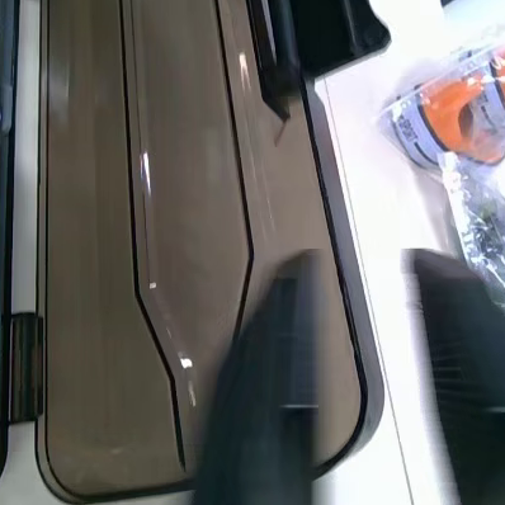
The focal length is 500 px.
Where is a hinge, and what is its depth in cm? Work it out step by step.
Pixel: (26, 324)
Opposite edges: (26, 420), (28, 313)
Span in pixels = sqrt((28 - 26)^2 + (420 - 313)^2) = 107 px
Actual span: about 2.8 cm
Distance = focal length * actual span / span in pixels = 500 * 2.8 / 107 = 13.1 cm
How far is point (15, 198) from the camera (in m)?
0.146
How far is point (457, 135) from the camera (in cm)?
40.5
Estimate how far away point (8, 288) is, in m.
0.135
